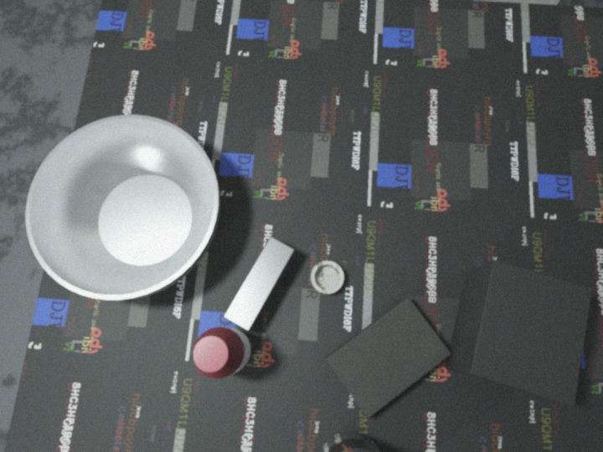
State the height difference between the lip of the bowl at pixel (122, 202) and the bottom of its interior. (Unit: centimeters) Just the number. 7
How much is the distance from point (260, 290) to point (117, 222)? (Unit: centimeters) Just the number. 19
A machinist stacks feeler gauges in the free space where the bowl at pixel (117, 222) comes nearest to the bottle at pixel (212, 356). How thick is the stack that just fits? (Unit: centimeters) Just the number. 6
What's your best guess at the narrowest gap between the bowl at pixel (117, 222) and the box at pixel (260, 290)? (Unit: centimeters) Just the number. 5
